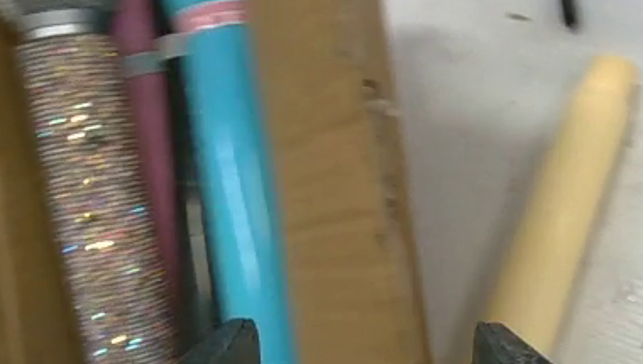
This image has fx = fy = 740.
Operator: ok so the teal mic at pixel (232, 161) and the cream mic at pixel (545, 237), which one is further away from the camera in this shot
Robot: the cream mic
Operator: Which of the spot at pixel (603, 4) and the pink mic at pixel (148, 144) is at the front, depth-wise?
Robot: the pink mic at pixel (148, 144)
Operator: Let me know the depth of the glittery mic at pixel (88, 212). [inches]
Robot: ~12.2 in
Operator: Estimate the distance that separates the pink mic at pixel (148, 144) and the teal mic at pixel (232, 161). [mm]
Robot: ~66 mm
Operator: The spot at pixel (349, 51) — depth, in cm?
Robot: ~20.2 cm
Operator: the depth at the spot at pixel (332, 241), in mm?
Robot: ~220 mm
